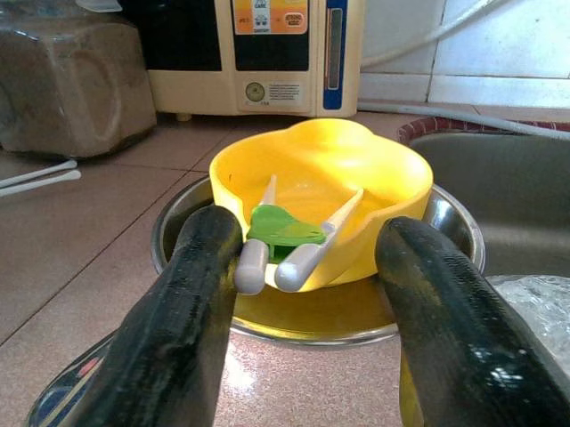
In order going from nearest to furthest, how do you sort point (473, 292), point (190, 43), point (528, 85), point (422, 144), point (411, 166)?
point (473, 292) < point (411, 166) < point (190, 43) < point (422, 144) < point (528, 85)

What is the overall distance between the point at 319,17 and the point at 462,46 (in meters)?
0.236

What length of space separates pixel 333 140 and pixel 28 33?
235 mm

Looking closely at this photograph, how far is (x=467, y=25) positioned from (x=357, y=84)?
0.657ft

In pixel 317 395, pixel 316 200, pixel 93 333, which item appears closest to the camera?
pixel 317 395

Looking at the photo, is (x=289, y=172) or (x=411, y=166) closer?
(x=411, y=166)

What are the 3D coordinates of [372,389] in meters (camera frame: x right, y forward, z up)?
(0.033, 0.136, -0.068)

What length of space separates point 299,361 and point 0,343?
0.136m

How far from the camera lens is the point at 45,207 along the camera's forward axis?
26.2cm

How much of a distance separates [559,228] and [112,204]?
0.501 metres

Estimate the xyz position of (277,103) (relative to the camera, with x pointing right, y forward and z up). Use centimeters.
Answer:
(-0.9, 35.9, 10.9)

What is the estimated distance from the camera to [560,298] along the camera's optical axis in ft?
0.419

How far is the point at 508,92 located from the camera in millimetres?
462

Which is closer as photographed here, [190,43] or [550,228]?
[190,43]

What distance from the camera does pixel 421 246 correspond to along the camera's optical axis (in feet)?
0.274

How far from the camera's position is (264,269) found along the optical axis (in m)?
0.094

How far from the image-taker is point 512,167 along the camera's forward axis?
415 millimetres

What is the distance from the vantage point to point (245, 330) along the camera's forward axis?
13.6 cm

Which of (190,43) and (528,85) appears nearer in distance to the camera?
(190,43)

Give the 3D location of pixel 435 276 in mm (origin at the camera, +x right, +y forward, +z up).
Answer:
(30, 73, -13)

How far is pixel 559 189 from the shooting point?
41.7cm

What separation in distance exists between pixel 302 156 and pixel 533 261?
363 mm

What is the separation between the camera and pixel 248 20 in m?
0.325
